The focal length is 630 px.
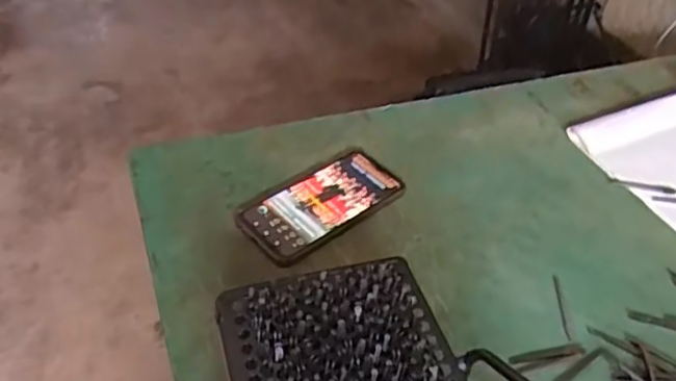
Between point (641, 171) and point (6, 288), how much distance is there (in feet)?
4.03

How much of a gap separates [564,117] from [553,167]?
0.353ft

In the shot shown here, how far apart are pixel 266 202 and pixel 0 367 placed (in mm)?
822

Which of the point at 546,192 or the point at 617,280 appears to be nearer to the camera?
the point at 617,280

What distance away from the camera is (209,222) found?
0.58 metres

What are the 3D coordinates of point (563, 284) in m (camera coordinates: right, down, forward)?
(0.205, 0.086, 0.569)

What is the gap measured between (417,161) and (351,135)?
3.16 inches

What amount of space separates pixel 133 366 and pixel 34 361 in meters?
0.18

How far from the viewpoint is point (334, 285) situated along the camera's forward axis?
0.45 m

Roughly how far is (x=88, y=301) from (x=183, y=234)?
78.8 centimetres

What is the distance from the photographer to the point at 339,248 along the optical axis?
0.57 meters

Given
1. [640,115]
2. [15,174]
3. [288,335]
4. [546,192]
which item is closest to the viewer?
[288,335]

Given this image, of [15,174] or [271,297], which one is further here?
[15,174]

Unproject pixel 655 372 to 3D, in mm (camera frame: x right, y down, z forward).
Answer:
(256, 146, 504)

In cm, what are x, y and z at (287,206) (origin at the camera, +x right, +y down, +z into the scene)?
(-4.8, 1.5, 59.4)

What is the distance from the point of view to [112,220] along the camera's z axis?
145.8 cm

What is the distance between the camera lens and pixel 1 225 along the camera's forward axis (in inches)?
53.79

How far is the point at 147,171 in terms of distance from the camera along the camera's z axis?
2.090ft

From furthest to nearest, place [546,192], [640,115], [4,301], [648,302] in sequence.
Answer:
[4,301] > [640,115] > [546,192] > [648,302]

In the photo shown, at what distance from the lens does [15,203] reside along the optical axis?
139.5 cm

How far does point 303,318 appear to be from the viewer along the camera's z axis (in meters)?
0.42

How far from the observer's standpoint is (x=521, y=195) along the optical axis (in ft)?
2.11

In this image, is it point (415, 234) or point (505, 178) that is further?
point (505, 178)
